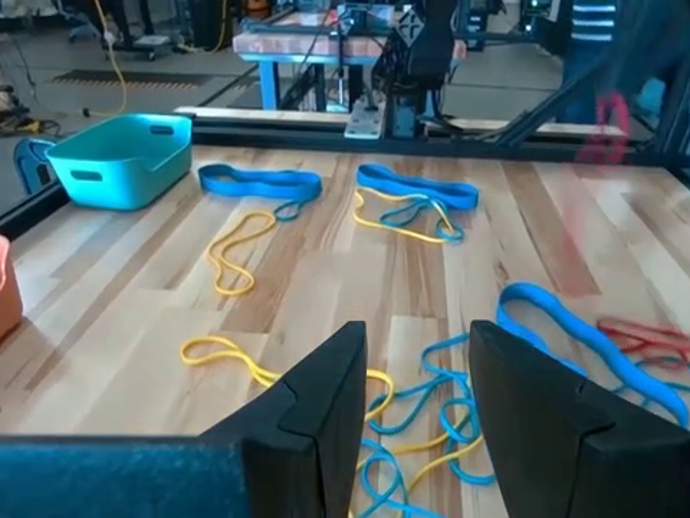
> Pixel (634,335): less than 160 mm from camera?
No
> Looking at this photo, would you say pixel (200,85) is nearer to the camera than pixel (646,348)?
No
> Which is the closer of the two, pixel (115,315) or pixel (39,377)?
Pixel (39,377)
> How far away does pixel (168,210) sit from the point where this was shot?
513 mm
